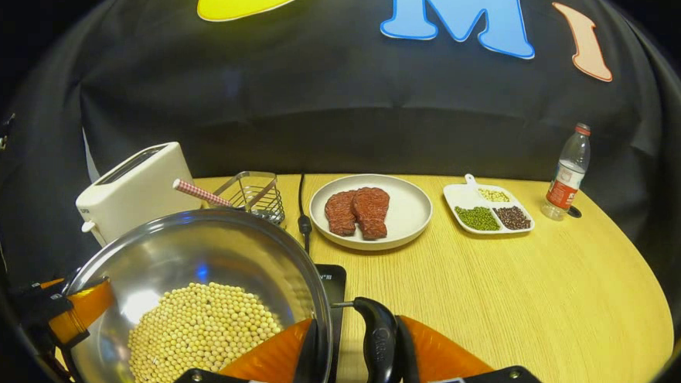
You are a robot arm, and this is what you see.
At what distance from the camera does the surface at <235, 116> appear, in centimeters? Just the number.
50.8

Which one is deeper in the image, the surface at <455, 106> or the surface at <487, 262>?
surface at <455, 106>

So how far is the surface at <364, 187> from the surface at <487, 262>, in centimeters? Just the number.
25.1

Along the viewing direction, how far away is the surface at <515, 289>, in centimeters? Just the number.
24.9

